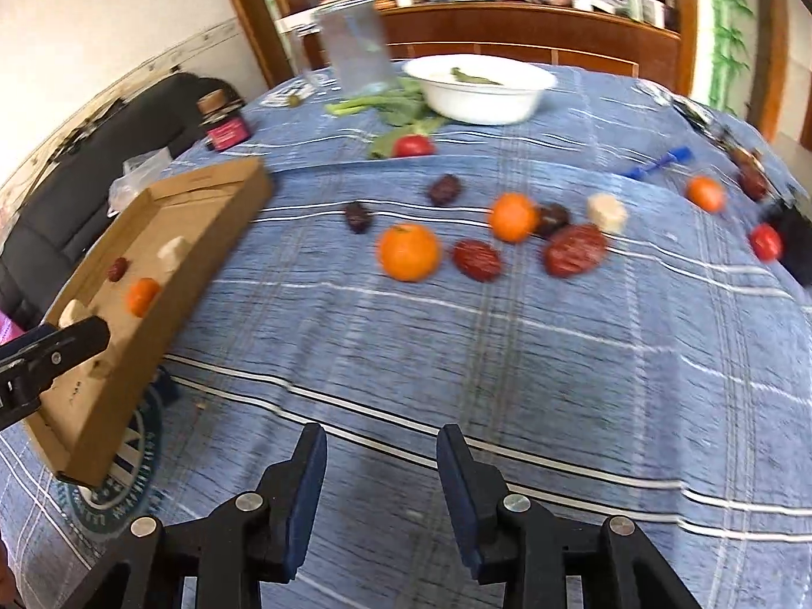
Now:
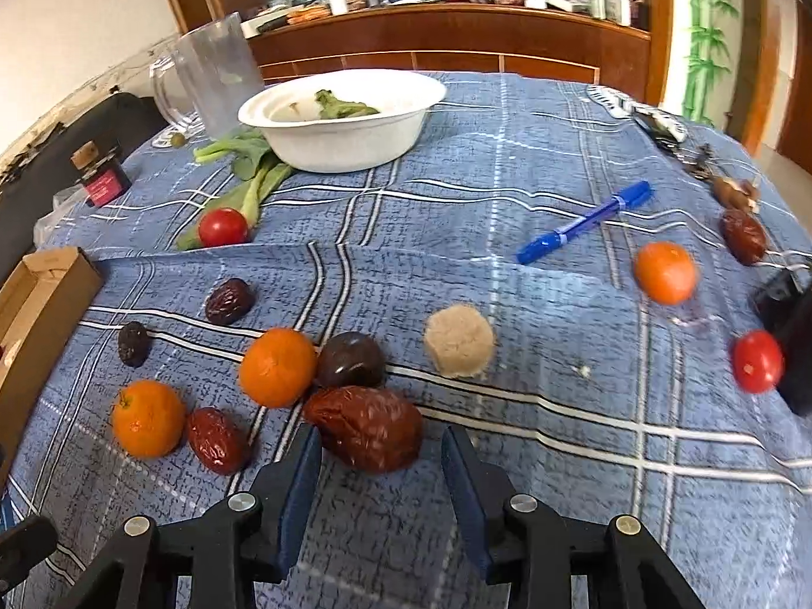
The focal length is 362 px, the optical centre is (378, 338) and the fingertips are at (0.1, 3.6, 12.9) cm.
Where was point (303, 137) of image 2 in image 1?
[462, 95]
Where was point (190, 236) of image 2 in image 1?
[379, 153]
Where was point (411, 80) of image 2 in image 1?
[524, 67]
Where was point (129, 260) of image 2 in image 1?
[312, 171]
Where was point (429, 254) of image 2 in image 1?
[576, 169]
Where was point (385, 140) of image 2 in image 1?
[522, 105]
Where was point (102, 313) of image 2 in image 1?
[288, 210]
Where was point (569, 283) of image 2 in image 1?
[654, 190]
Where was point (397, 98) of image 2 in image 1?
[511, 78]
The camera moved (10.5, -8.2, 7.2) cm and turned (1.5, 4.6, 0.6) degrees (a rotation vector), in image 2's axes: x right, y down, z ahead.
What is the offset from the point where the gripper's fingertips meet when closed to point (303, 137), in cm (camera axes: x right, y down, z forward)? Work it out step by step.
In image 1: (462, 95)
Lens distortion: too large to triangulate
Estimated depth ≈ 20.0 cm
Right of the camera ≈ -4.7 cm
Down from the camera ≈ -12.7 cm
Offset = (right, down, depth) − fingertips = (-4.7, -12.7, 20.0) − (0.1, 3.6, 12.9) = (-4.8, -16.3, 7.1) cm
If I closed now, would that point be between the fingertips? no
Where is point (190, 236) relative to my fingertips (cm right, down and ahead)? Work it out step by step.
In image 1: (379, 153)
Lens distortion: too large to triangulate
Estimated depth ≈ 22.8 cm
Right of the camera ≈ -13.5 cm
Down from the camera ≈ -7.4 cm
Offset = (right, down, depth) − fingertips = (-13.5, -7.4, 22.8) − (0.1, 3.6, 12.9) = (-13.6, -11.0, 9.9) cm
If I closed now, would that point be between the fingertips? no
